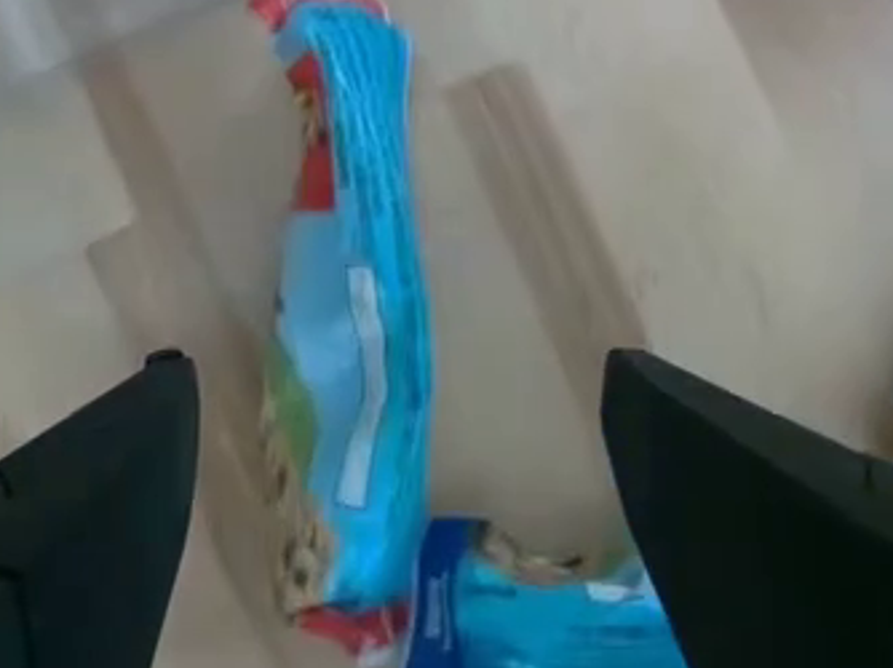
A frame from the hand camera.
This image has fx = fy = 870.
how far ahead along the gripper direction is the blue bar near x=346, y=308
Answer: Roughly 4.7 cm.
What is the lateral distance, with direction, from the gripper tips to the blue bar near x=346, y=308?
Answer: Probably 1.0 cm left.
